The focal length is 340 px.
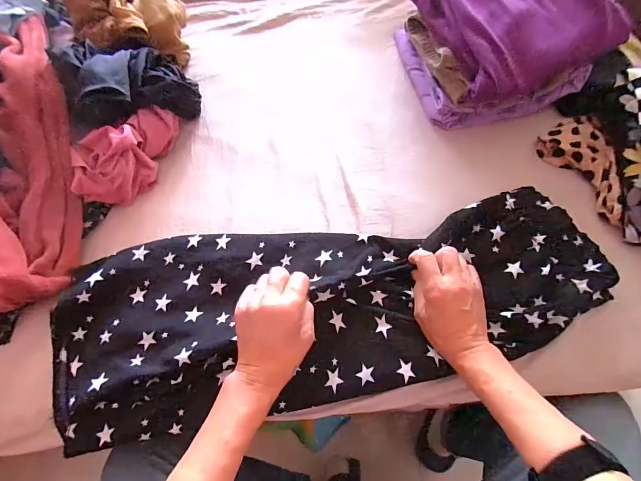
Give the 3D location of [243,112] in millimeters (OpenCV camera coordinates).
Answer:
(-143, -238, 635)

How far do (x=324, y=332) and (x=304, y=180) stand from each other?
245 mm

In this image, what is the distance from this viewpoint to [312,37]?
72.1 cm

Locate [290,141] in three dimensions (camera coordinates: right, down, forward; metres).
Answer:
(-0.052, -0.170, 0.590)

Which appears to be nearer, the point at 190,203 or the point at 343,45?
the point at 190,203

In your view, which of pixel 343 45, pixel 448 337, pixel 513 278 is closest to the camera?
pixel 448 337

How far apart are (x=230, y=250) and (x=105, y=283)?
17.2cm

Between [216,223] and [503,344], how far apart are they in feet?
1.39

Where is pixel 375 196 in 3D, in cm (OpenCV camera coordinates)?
(8.5, -6.8, 52.6)

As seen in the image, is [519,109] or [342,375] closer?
[342,375]

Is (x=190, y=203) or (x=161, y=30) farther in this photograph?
(x=161, y=30)

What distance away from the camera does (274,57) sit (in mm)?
707

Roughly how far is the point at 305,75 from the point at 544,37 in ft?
1.31

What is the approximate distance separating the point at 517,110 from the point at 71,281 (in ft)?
2.35

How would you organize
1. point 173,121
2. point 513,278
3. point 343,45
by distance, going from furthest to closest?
1. point 343,45
2. point 173,121
3. point 513,278

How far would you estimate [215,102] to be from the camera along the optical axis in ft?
2.14

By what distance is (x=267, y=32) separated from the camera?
0.74 meters

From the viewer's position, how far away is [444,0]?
51.7 cm

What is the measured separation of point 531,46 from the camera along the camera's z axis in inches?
18.23

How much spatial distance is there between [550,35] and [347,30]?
39.8 cm

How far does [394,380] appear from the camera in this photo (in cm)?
40.4

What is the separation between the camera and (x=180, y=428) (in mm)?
415

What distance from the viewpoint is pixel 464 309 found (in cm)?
38.9
